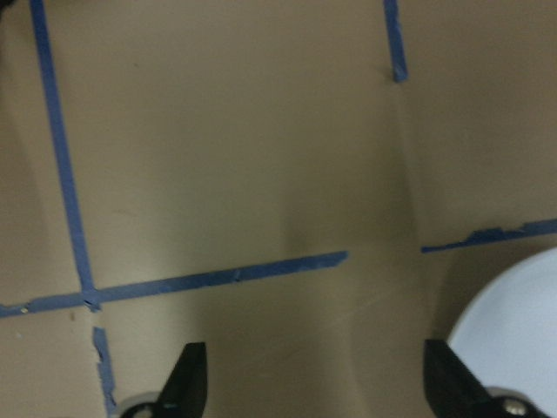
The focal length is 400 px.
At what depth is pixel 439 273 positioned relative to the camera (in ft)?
0.955

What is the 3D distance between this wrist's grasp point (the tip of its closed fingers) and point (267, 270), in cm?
12.9

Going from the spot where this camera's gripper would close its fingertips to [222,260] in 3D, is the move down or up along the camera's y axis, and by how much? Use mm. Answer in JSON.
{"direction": "up", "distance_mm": 21}

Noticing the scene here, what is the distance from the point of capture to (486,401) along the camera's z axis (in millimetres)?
110

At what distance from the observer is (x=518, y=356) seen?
11.52 inches

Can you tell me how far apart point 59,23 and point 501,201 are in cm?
33.6

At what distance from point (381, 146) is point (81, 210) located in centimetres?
21.6

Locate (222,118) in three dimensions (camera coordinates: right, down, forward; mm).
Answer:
(-42, -63, 282)

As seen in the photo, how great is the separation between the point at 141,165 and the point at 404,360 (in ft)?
0.768

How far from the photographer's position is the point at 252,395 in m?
0.289

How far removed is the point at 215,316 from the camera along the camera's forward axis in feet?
0.941

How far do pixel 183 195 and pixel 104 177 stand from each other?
0.056 metres

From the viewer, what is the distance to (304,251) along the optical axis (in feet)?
0.943

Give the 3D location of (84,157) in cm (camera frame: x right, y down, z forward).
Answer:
(-13.8, -3.6, 28.0)

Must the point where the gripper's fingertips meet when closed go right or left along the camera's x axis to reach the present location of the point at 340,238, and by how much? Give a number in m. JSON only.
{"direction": "right", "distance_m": 0.030}

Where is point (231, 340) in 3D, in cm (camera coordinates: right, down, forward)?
(-3.6, 9.5, 28.8)

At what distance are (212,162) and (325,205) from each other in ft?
0.281

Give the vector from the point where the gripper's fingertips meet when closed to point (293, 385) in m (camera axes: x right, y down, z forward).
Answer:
(-0.004, 0.069, 0.130)

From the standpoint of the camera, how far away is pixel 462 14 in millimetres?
285

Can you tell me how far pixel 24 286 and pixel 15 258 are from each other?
0.021m

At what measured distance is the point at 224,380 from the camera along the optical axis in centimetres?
28.8

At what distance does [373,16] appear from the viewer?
11.15 inches
